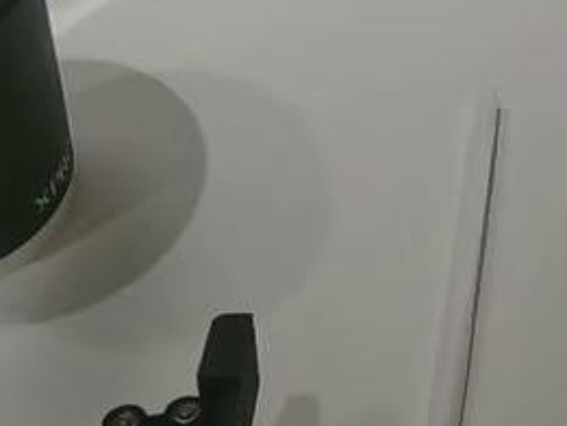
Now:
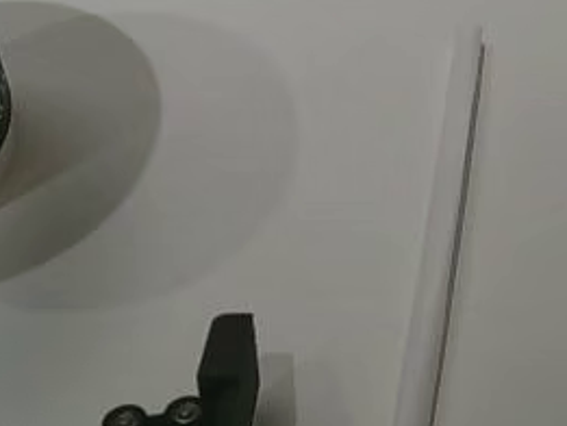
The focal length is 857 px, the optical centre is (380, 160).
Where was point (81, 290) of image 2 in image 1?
[136, 324]
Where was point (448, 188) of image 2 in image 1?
[468, 238]
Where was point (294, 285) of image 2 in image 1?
[328, 324]
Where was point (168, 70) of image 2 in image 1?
[213, 125]
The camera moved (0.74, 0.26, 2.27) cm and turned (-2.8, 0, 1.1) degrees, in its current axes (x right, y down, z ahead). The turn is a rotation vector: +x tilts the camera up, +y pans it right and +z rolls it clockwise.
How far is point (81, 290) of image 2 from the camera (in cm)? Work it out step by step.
Match in image 1: (136, 324)
Lens distortion: small
With the camera's turn undone = (136, 324) rotated by (2.8, 0, -1.1) degrees = (141, 286)
Parallax in x = 141 - 81 = 60 px
Pixels from centre = 141 - 380 = -239 px
Depth = (focal length * move right - pixels from centre * move ahead) / parallax = (857 * 0.74 - (-239) * 2.27) / 60 = (634.18 - (-542.53)) / 60 = 1176.71 / 60 = 19.6 cm
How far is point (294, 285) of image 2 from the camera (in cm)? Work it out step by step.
Match in image 1: (328, 324)
Lens distortion: small
With the camera's turn undone = (328, 324) rotated by (2.8, 0, -1.1) degrees = (331, 282)
Parallax in x = 331 - 294 = 37 px
Pixels from centre = 331 - 380 = -49 px
Depth = (focal length * move right - pixels from centre * move ahead) / parallax = (857 * 0.74 - (-49) * 2.27) / 37 = (634.18 - (-111.23)) / 37 = 745.41 / 37 = 20.1 cm
